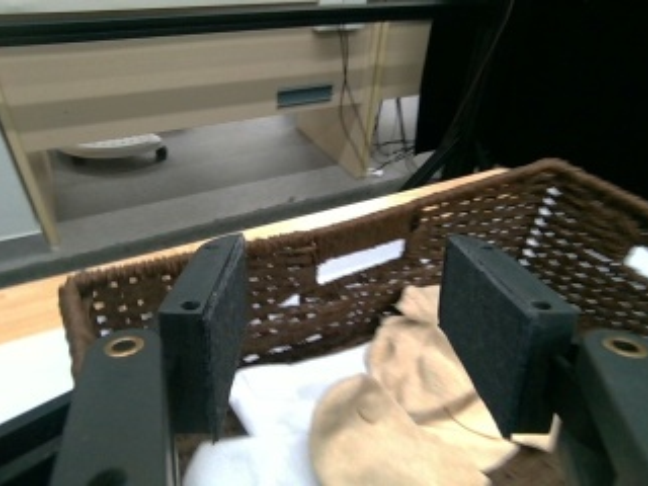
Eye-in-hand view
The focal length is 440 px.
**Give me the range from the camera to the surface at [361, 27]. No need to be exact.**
approximately 148 cm

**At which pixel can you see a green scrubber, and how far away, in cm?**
no green scrubber in this image

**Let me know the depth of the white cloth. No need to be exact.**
approximately 30 cm

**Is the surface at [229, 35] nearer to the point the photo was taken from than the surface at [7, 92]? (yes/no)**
no

